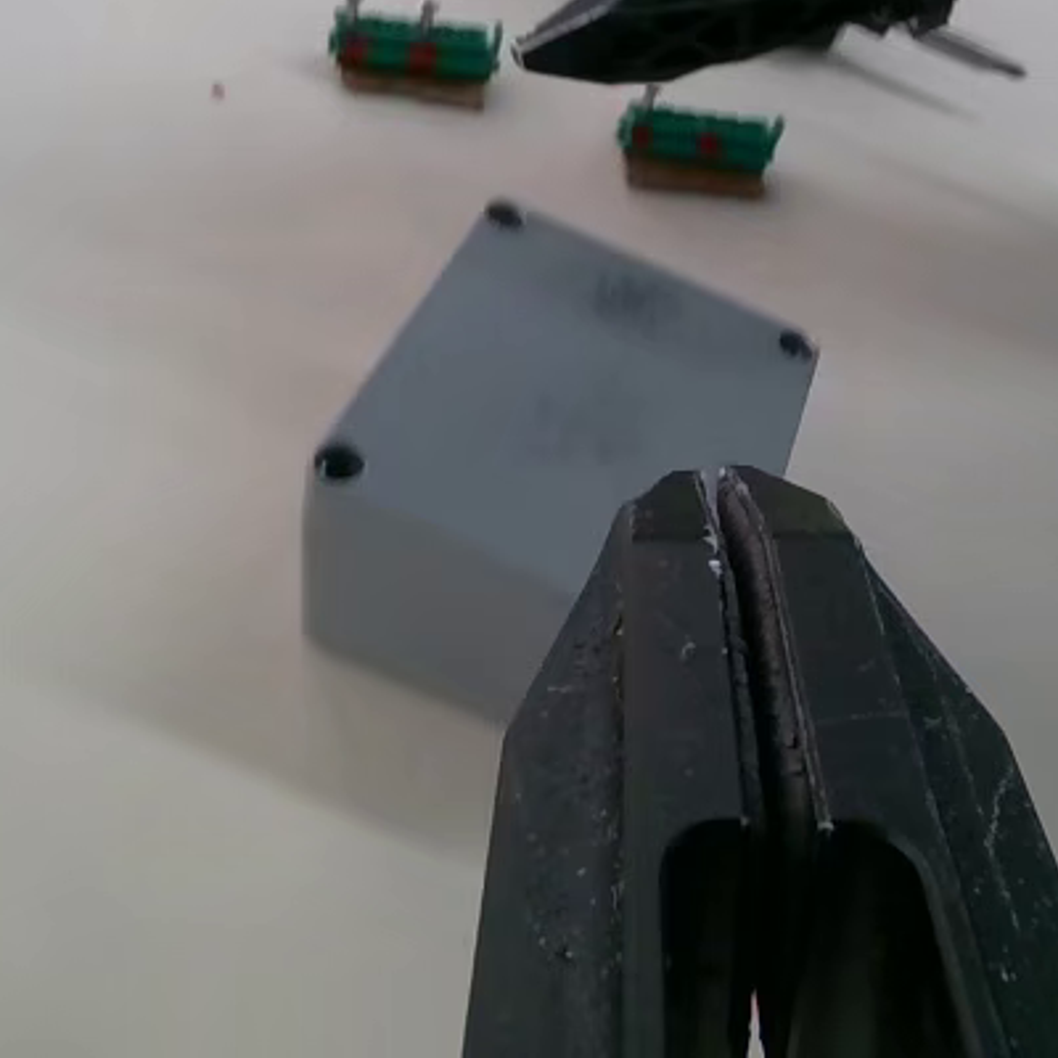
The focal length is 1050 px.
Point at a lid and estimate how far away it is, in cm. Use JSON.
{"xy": [604, 337], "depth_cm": 18.2}
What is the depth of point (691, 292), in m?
0.193
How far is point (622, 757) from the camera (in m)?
0.061
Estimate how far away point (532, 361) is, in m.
0.174
